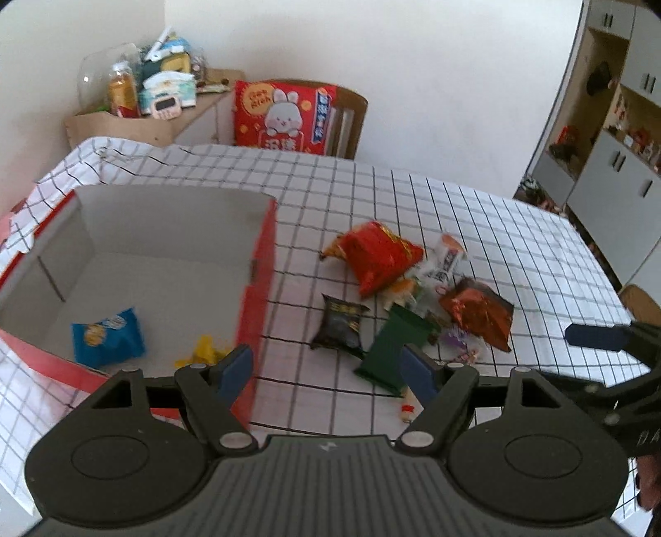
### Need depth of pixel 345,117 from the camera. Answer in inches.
40.6

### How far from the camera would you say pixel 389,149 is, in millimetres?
1172

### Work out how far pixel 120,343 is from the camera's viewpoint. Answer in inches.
9.7

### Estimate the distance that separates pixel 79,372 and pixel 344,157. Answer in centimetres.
113.0

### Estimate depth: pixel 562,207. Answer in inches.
82.3

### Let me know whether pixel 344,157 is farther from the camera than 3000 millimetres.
No

